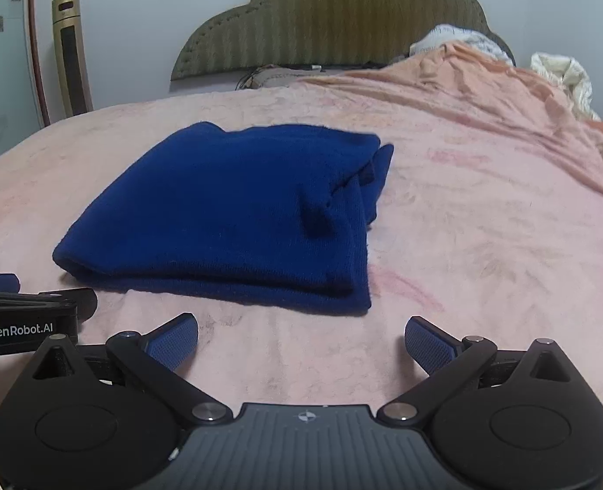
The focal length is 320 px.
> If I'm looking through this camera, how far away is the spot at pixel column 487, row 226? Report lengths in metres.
approximately 0.234 m
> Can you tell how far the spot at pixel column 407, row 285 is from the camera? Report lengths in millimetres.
approximately 189 mm
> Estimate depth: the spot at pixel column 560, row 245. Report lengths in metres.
approximately 0.211 m
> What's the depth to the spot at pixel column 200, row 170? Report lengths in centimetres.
approximately 25.3 cm
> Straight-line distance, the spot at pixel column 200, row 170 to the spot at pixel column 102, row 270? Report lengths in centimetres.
approximately 11.6 cm
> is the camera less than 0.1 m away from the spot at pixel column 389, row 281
no
